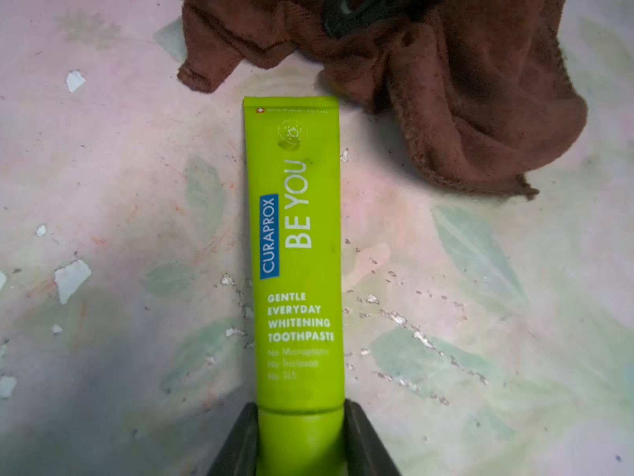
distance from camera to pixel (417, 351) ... 10.7 cm
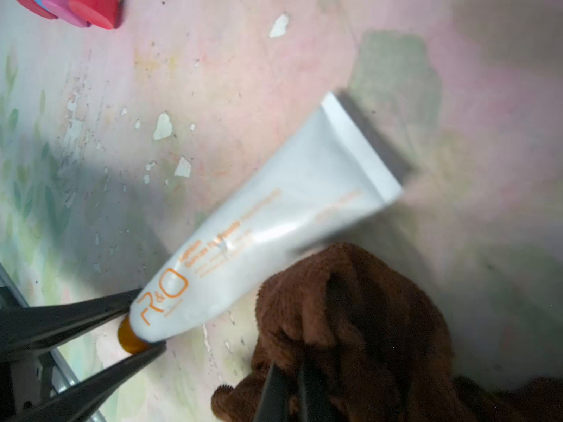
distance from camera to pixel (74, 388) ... 11.4 cm
